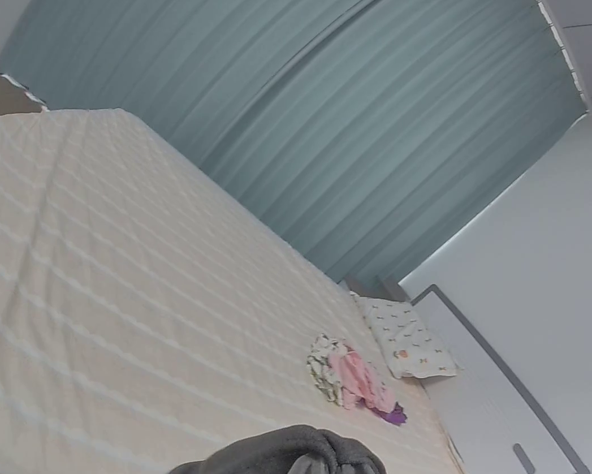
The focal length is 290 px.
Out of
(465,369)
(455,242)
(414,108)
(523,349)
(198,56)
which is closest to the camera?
(523,349)

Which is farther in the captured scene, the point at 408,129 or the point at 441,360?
the point at 408,129

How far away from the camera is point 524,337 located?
1132mm

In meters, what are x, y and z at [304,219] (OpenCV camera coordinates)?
(0.055, -0.120, 1.988)

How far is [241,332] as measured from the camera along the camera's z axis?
675mm

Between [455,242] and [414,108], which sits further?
[455,242]

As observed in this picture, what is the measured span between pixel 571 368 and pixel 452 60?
189.8 cm

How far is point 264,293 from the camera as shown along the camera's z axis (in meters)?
0.95

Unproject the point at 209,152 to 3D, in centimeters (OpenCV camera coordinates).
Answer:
(-52.1, -52.0, 178.5)

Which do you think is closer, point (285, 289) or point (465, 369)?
point (285, 289)

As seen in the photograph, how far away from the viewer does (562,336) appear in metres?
0.97

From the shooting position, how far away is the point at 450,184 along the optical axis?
6.457 ft

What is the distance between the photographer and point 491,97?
1.75 meters

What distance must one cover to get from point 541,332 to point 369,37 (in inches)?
73.90

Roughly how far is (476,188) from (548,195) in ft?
1.73

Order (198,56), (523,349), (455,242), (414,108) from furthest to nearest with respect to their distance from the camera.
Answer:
(455,242), (414,108), (198,56), (523,349)

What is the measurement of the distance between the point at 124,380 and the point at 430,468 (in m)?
1.01

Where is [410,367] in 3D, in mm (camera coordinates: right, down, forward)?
(547, 610, 1239)

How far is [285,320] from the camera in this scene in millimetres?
898

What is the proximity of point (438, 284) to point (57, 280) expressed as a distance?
2.01 m

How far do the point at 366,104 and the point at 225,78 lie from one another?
829 millimetres

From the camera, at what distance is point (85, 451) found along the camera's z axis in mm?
241

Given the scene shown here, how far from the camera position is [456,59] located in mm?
1663
